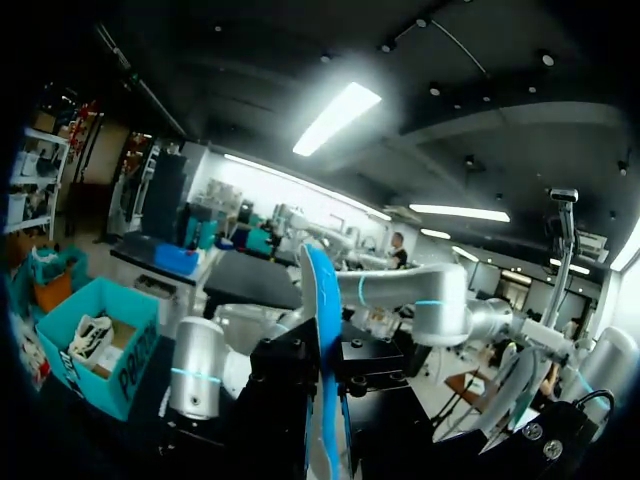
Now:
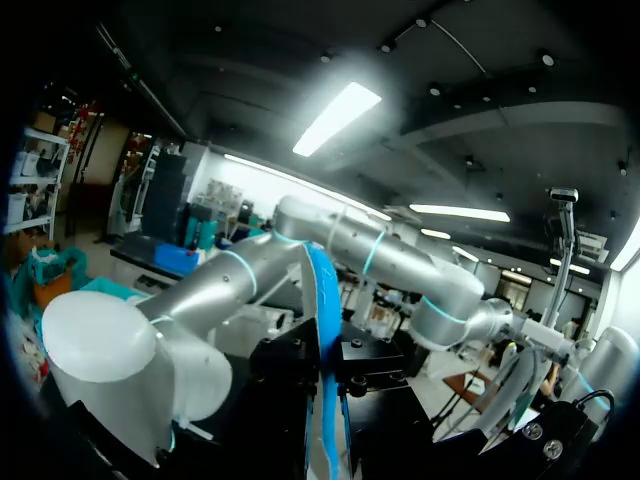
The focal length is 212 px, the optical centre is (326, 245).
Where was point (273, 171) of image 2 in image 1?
[273, 171]
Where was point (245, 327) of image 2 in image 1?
[245, 327]
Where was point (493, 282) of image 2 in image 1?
[493, 282]
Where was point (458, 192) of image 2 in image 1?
[458, 192]
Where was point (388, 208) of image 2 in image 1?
[388, 208]
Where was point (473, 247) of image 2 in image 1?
[473, 247]
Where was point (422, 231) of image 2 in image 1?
[422, 231]
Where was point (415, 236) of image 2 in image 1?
[415, 236]
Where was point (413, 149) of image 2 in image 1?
[413, 149]
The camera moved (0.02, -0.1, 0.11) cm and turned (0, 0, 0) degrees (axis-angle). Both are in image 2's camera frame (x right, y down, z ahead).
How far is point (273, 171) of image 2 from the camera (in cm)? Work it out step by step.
Same point in image 1: (273, 171)
Lens distortion: small
Corrected for the turn = (273, 171) rotated by (0, 0, 0) degrees = (273, 171)
Parallax in x = 273 - 273 = 0 px, too small to triangulate
Depth by eye ~ 490.2 cm
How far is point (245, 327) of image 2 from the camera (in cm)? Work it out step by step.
Same point in image 1: (245, 327)
Lens distortion: too large to triangulate
Depth by eye ~ 206.7 cm
